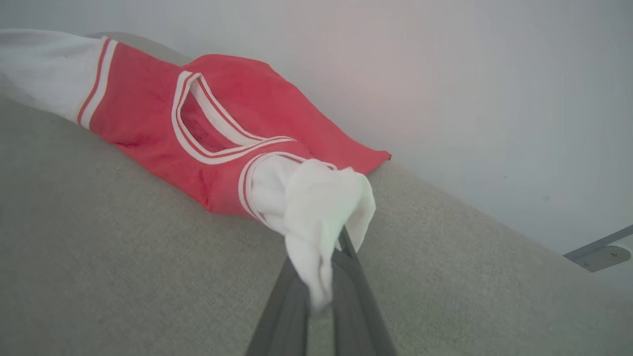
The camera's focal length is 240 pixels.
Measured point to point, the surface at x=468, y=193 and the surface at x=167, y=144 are 47.1 cm apart.
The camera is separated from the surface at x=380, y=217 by 26.0 cm.
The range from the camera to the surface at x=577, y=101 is 27.9 cm.
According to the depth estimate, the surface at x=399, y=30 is 32.1 cm from the camera.
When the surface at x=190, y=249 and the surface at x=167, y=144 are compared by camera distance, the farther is the surface at x=167, y=144.
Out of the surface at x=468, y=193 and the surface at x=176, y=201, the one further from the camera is the surface at x=468, y=193.
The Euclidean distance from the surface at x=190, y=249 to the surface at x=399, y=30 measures 35.6 cm.
